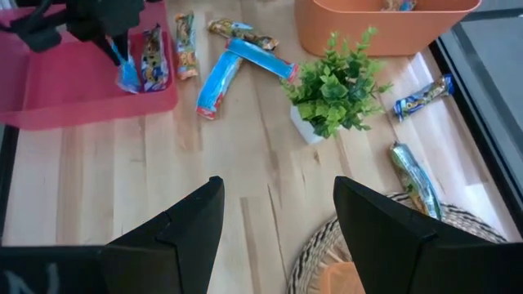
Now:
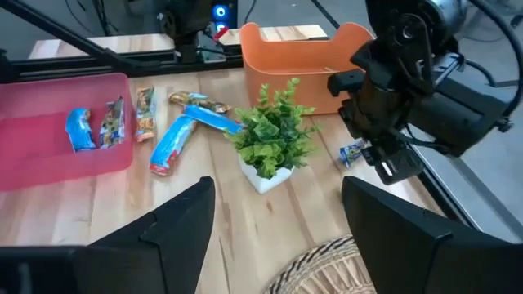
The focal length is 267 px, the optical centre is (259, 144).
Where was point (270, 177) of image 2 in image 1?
[327, 137]
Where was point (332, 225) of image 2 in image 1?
[377, 181]
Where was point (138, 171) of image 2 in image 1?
[184, 112]
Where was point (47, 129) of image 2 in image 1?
[86, 60]
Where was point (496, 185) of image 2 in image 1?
out of view
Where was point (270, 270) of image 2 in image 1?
[316, 220]
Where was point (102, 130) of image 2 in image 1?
[143, 64]
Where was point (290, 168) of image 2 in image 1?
[348, 127]
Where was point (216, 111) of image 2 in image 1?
[263, 47]
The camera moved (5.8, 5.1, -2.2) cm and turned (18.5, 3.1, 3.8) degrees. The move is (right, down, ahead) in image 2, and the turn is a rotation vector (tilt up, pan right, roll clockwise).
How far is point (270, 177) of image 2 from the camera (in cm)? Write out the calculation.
In image 1: (327, 137)
Lens distortion: small
Without the rotation = (327, 137) rotated by (-18.5, -3.1, -3.8) degrees = (317, 221)
Disparity in x = 317 − 270 = 47 px
Pixels from centre = 317 − 259 = 58 px
Depth = (focal length × move right − pixels from centre × move ahead) ÷ disparity = (267 × 5.8 − 58 × (-2.2)) ÷ 47 = (1548.6 − (-127.6)) ÷ 47 = 1676.2 ÷ 47 = 35.7 cm
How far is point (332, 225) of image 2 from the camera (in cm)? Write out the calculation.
In image 1: (377, 181)
Lens distortion: small
Without the rotation = (377, 181) rotated by (-18.5, -3.1, -3.8) degrees = (376, 266)
Disparity in x = 376 − 332 = 44 px
Pixels from centre = 376 − 259 = 117 px
Depth = (focal length × move right − pixels from centre × move ahead) ÷ disparity = (267 × 5.8 − 117 × (-2.2)) ÷ 44 = (1548.6 − (-257.4)) ÷ 44 = 1806 ÷ 44 = 41.0 cm
